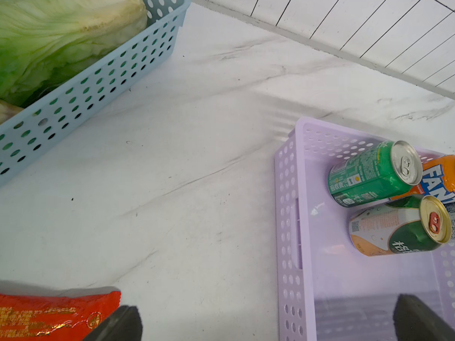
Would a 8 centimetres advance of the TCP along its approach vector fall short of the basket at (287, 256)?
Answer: Yes.
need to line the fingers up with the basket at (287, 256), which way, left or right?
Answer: Right.
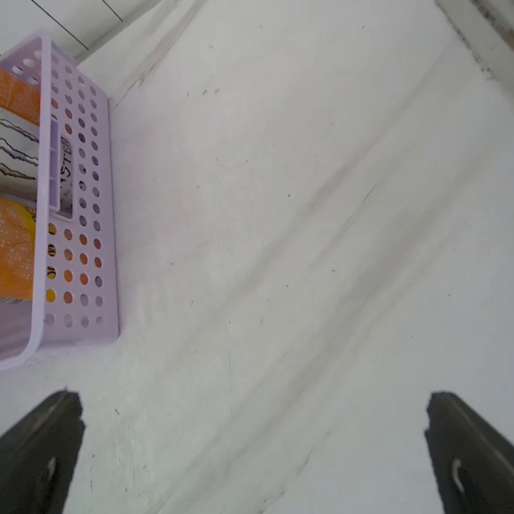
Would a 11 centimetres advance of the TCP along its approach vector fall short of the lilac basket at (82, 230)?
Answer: Yes.
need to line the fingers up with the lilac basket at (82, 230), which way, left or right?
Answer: Left.
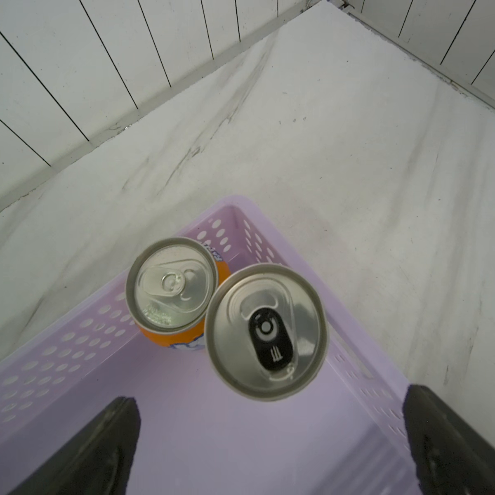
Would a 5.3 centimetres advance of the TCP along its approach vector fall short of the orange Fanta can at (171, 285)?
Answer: Yes.
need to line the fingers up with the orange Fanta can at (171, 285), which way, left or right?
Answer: Left.
